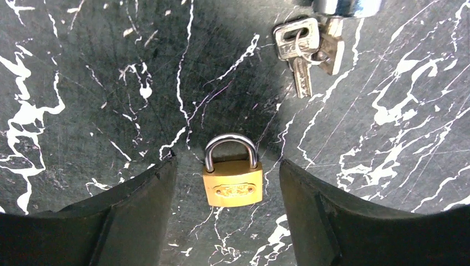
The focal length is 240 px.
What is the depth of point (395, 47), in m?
0.113
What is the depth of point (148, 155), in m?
0.145
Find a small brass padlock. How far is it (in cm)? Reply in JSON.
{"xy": [232, 177], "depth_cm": 14.4}
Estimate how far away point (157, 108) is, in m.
0.125
